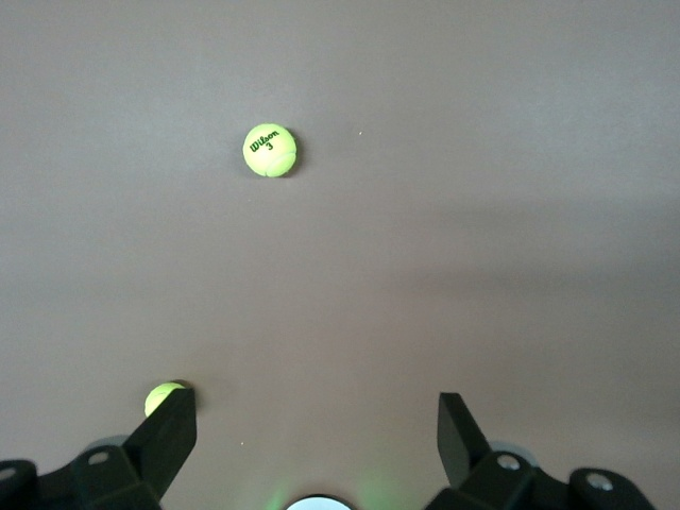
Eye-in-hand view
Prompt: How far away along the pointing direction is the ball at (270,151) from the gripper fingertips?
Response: 36.2 cm.

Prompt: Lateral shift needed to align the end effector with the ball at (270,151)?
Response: Left 8.1 cm.

